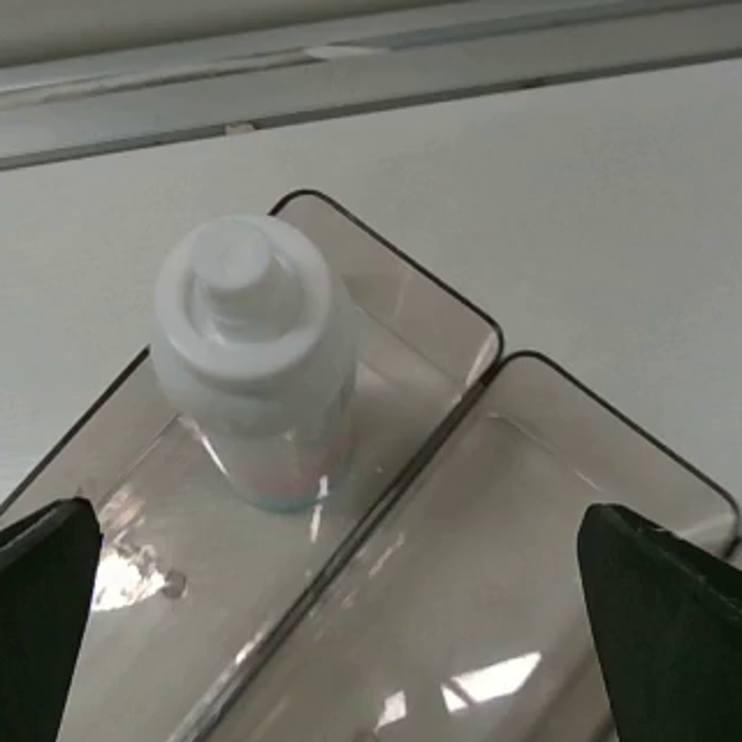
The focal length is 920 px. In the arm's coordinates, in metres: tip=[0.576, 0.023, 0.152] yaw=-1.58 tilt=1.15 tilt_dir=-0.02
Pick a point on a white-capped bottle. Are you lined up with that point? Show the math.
White-capped bottle: at (256, 362)
Spot straight below the gripper: (328, 594)
Gap right in the picture ≈ -0.014 m
Gap up in the picture ≈ 0.031 m
Picture right, in the arm's axes = (cos(yaw), sin(yaw)) = (cos(-1.58), sin(-1.58)) = (-0.009, -1.000)
Picture up, in the arm's axes = (-sin(yaw), cos(yaw)) = (1.000, -0.009)
Move = gap right × picture right + gap up × picture up = -0.014 × (-0.009, -1.000) + 0.031 × (1.000, -0.009) = (0.031, 0.014) m
Goal = tip + move = (0.576, 0.023) + (0.031, 0.014) = (0.607, 0.037) m
Distance to move = √(0.031² + 0.014²) = 0.034 m
Lined up (within 0.02 m)? 0.034 ≥ 0.02, so no
